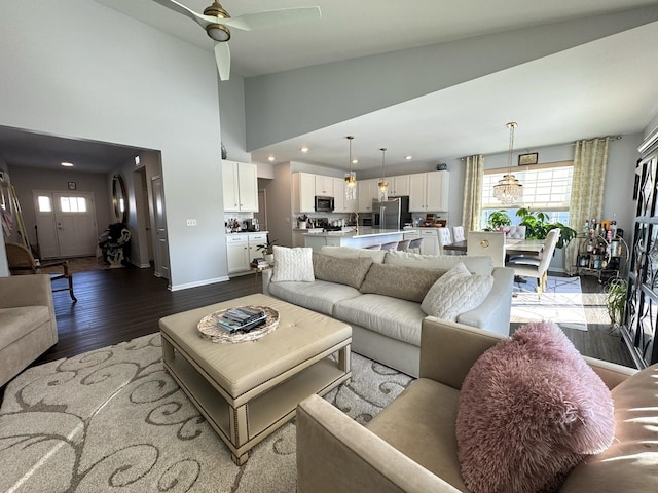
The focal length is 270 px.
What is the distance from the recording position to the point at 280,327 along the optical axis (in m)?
1.89

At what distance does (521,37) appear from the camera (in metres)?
2.69

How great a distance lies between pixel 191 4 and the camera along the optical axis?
3240mm

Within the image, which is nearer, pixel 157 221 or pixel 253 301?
pixel 253 301

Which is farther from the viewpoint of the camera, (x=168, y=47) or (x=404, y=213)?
(x=404, y=213)

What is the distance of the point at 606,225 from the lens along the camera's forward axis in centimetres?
474

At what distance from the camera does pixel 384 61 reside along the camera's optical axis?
3.72 metres

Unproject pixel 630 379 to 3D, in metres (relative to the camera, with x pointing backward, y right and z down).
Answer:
(-0.81, 0.90, 0.40)

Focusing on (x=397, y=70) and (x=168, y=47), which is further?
(x=168, y=47)

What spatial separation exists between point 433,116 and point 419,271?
2.76 metres

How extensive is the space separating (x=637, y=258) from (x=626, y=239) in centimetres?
373

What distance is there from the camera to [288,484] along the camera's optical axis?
4.14ft

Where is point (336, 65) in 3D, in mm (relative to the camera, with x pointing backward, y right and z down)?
(-4281, 122, -2866)

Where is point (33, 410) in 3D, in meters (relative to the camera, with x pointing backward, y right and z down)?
(-1.75, -1.91, 1.06)

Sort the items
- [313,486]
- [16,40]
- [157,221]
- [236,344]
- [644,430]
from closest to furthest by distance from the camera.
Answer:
1. [644,430]
2. [313,486]
3. [236,344]
4. [16,40]
5. [157,221]

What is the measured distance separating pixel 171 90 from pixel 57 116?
1556mm

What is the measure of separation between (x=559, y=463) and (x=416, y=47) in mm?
4143

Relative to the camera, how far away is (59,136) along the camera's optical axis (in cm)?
349

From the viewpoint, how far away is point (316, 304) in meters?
2.62

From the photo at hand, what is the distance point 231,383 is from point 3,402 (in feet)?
6.07

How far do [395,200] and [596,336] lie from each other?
206 inches

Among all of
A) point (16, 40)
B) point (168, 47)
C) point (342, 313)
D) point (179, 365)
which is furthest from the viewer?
point (168, 47)

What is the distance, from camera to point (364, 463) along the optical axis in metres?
0.66
